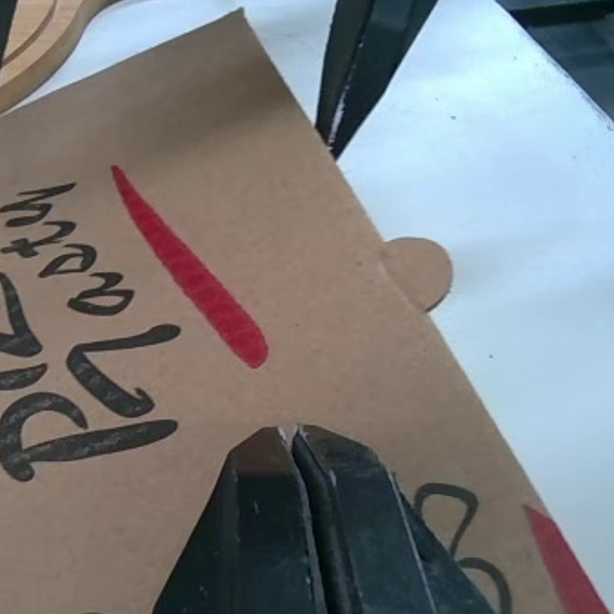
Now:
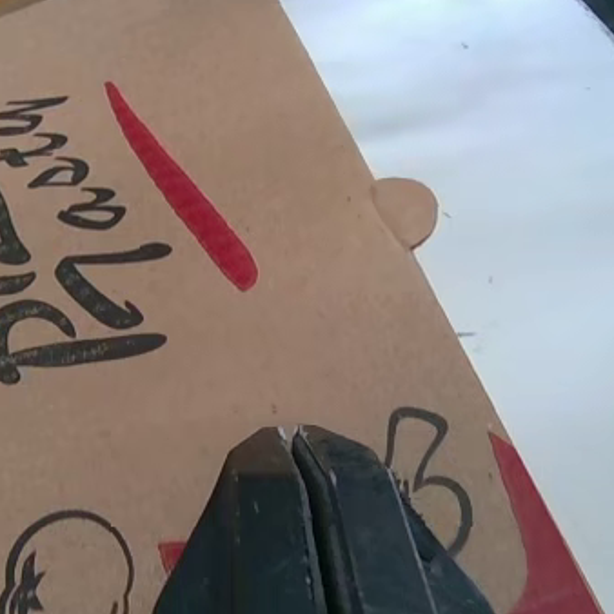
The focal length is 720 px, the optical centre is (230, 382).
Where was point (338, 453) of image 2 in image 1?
on the gripper
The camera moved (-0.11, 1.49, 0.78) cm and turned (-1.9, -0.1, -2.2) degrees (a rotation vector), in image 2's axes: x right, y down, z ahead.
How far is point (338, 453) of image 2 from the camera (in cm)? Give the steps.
In image 1: it moves with the camera, so can't triangulate
Depth by eye ≈ 7.9 cm
